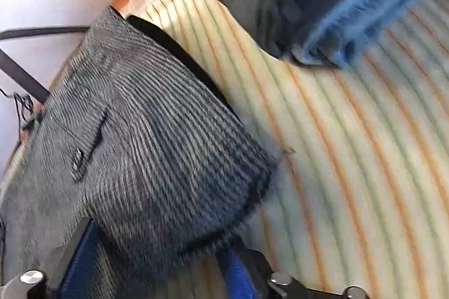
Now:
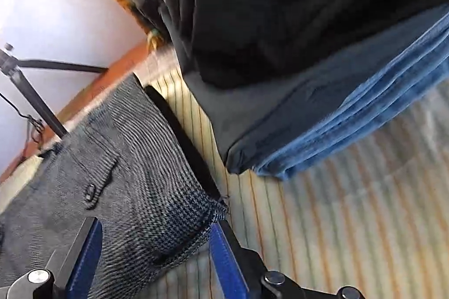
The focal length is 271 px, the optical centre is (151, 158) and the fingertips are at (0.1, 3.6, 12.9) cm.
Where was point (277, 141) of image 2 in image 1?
out of view
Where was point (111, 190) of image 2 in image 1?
[101, 153]
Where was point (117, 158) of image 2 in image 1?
[106, 110]
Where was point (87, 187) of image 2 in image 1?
[74, 154]
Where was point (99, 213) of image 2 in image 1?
[89, 184]
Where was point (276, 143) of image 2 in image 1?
[322, 3]
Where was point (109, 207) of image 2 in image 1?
[100, 174]
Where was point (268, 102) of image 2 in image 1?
out of view
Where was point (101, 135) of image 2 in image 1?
[86, 88]
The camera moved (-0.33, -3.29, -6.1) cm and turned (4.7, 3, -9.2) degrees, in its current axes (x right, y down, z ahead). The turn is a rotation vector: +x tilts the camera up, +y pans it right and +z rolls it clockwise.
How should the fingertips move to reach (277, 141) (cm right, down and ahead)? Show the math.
In image 1: out of view, so can't triangulate
Depth ~ 13.6 cm
Right of the camera ~ 6.9 cm
Down from the camera ~ -0.9 cm
Offset = (right, down, depth) - fingertips = (6.9, -0.9, 13.6) - (0.1, 3.6, 12.9) = (6.8, -4.5, 0.7) cm
Would the fingertips close on that exact spot? no
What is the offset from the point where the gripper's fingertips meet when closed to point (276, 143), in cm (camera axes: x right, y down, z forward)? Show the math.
In image 1: (322, 3)
Lens distortion: too large to triangulate
Depth ~ 13.8 cm
Right of the camera ~ 6.8 cm
Down from the camera ~ -0.8 cm
Offset = (right, down, depth) - fingertips = (6.8, -0.8, 13.8) - (0.1, 3.6, 12.9) = (6.7, -4.4, 0.9) cm
Would the fingertips close on that exact spot? no
